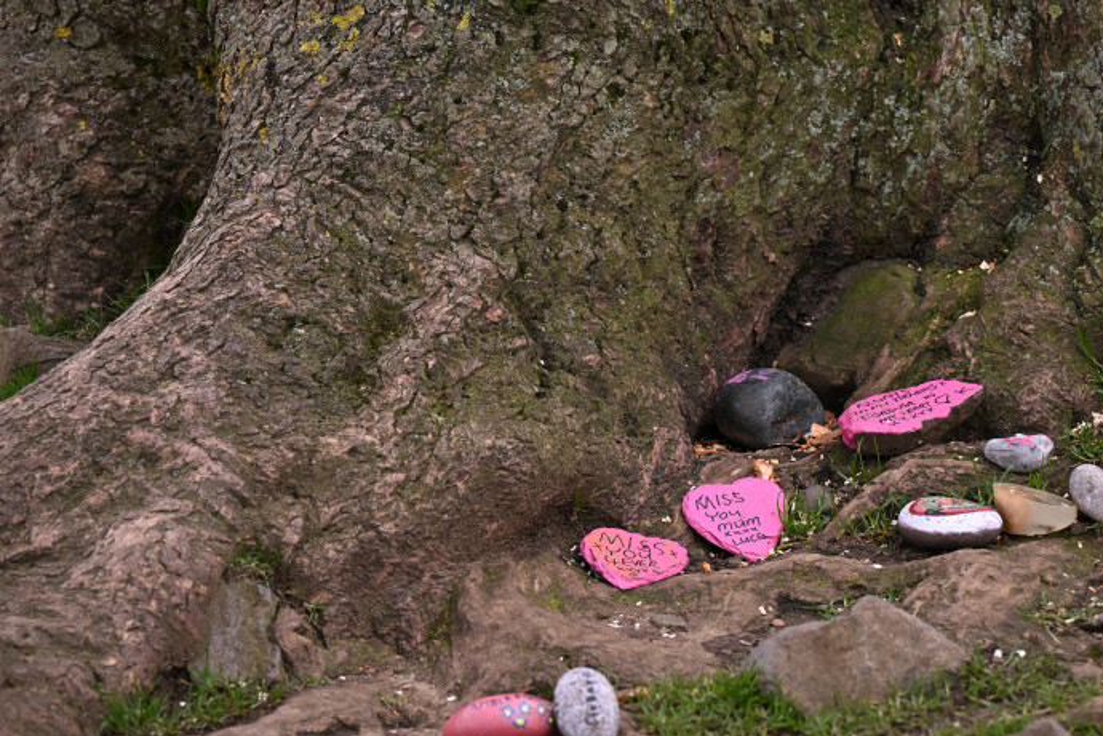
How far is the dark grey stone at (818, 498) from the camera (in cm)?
386.3
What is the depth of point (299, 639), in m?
3.076
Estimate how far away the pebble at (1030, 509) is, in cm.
349.4
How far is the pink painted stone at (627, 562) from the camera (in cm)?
357.4
